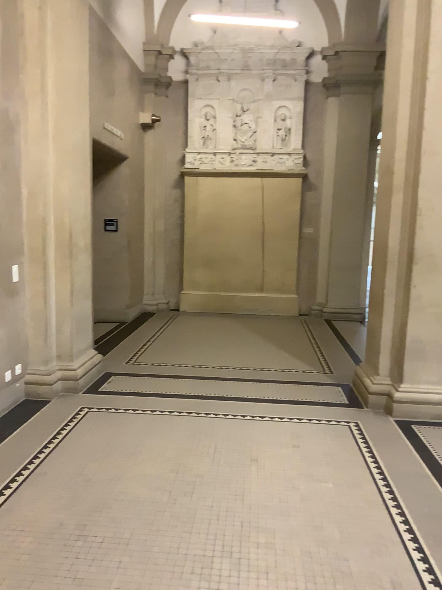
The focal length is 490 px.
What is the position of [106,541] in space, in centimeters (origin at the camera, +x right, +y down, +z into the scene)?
(-58, 129, 250)

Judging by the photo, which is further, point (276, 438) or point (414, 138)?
point (414, 138)

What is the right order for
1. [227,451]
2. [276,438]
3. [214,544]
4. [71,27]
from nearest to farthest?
[214,544], [227,451], [276,438], [71,27]

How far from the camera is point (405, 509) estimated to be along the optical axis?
2.84 meters

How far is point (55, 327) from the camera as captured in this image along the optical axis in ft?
15.4

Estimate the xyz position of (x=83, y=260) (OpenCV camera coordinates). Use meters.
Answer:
(-1.34, -0.27, 4.77)

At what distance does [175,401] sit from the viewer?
14.7 feet

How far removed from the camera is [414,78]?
13.3 ft

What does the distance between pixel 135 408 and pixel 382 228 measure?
106 inches

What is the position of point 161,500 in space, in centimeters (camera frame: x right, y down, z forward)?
(-35, 124, 288)

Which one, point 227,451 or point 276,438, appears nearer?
point 227,451

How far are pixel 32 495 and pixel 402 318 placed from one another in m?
3.21

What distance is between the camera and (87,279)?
4848mm

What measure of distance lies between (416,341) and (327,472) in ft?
5.26

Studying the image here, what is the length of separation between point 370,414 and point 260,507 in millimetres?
1847

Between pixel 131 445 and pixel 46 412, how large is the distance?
969 millimetres

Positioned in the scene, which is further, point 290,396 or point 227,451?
point 290,396

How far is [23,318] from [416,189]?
3.68 meters

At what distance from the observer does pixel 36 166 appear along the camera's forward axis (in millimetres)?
4352

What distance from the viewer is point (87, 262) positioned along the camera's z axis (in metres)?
4.82

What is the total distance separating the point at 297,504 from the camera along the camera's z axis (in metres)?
2.88

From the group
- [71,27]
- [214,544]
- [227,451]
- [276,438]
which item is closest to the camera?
[214,544]

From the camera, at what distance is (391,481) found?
3.15 m
